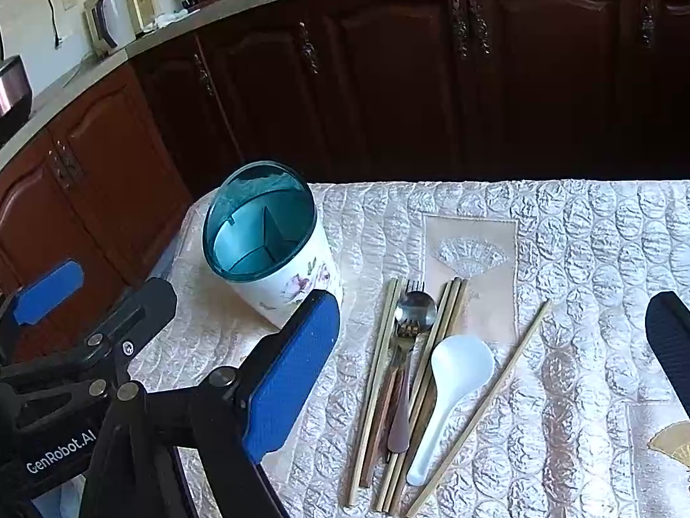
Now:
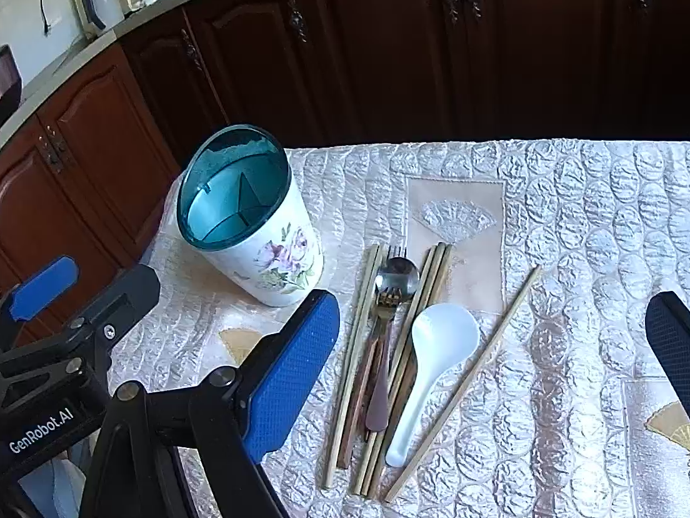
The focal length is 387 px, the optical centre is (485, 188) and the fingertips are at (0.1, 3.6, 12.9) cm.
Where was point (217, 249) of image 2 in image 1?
[244, 281]
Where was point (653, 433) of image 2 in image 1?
[655, 452]
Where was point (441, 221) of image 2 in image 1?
[457, 257]
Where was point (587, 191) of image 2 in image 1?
[594, 230]
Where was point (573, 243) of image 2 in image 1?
[581, 278]
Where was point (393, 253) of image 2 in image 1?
[411, 287]
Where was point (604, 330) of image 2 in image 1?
[610, 359]
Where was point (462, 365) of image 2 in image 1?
[478, 392]
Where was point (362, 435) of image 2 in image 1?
[384, 457]
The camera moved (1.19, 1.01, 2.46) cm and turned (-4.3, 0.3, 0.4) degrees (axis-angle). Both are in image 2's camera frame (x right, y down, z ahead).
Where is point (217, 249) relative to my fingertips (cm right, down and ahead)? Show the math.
In image 1: (244, 281)
Lens distortion: too large to triangulate
Depth by eye: about 24.8 cm
Right of the camera: about -21.1 cm
Down from the camera: about 4.8 cm
From the fingertips = (right, down, depth) - fingertips = (-21.1, 4.8, 24.8) - (0.1, 3.6, 12.9) = (-21.2, 1.2, 11.9) cm
Would the fingertips close on that exact spot? no
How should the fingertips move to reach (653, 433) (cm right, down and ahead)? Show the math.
In image 1: (655, 452)
Lens distortion: too large to triangulate
Depth by eye: about 22.3 cm
Right of the camera: about 12.4 cm
Down from the camera: about 18.0 cm
From the fingertips = (right, down, depth) - fingertips = (12.4, 18.0, 22.3) - (0.1, 3.6, 12.9) = (12.3, 14.4, 9.4) cm
Would the fingertips close on that exact spot? no
